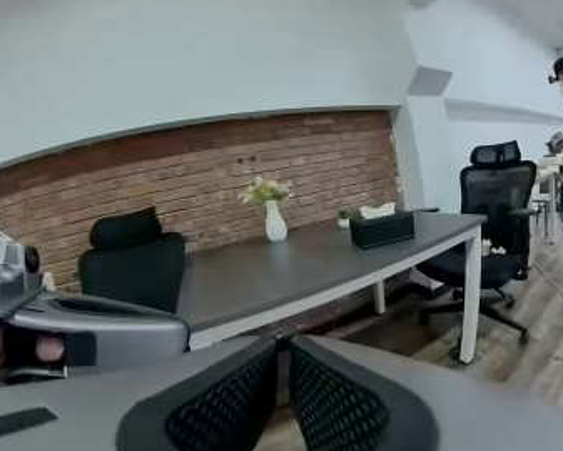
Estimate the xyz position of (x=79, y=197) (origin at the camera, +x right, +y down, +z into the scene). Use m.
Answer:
(-1.034, -0.132, 1.088)

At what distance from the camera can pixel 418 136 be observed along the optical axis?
155.3 cm

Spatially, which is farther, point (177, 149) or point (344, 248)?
point (177, 149)

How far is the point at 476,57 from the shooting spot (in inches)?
73.88

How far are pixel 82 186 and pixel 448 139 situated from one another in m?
2.403

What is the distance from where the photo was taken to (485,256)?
1.196 m

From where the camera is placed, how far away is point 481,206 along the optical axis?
1.413 m

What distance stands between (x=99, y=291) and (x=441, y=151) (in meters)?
2.246

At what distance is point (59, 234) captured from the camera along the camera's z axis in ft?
3.484

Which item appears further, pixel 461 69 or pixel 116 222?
pixel 461 69

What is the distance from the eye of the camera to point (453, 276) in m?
1.120

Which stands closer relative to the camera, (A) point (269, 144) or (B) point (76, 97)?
(B) point (76, 97)

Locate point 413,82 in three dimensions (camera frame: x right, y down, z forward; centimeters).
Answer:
(88.2, -94.5, 142.5)

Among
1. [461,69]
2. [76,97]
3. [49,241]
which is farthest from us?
[461,69]

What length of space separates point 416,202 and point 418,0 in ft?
4.777

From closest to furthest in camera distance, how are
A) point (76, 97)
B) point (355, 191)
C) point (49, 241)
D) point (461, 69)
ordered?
point (76, 97) < point (49, 241) < point (355, 191) < point (461, 69)

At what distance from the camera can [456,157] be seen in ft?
6.544

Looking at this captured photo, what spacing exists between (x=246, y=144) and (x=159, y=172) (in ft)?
1.621

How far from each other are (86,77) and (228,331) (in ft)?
4.271

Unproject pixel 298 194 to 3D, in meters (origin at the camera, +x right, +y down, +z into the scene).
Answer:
(0.099, -0.183, 1.492)

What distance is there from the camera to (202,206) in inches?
51.74

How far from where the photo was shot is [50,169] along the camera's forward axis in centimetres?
101.7

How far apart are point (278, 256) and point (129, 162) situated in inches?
35.56
